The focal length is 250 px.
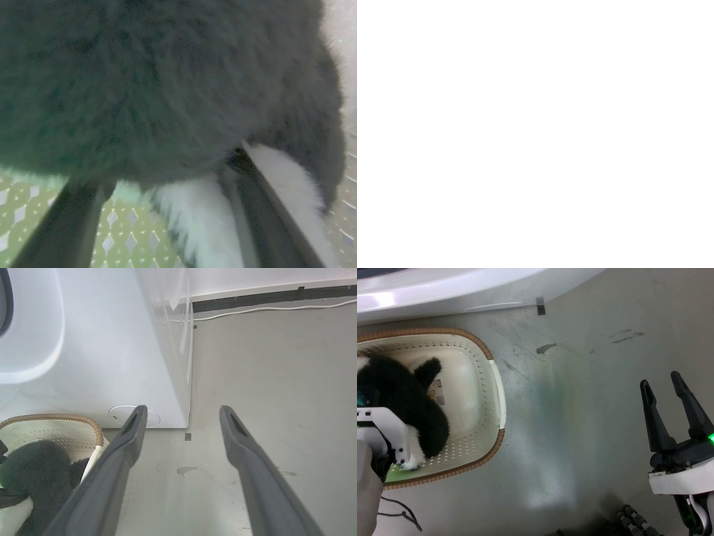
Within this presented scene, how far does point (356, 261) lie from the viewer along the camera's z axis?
0.116m

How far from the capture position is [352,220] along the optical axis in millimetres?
132

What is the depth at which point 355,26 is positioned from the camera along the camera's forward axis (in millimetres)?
169

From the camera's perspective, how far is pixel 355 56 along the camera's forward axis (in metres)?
0.177

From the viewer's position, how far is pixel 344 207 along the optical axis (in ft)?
0.457

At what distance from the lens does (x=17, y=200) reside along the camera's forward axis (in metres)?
0.129

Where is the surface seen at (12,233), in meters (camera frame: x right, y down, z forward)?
(-0.080, 0.048, 0.118)

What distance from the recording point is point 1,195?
124 mm

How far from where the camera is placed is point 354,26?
0.169 metres

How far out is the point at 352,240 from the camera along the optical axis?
0.124 metres
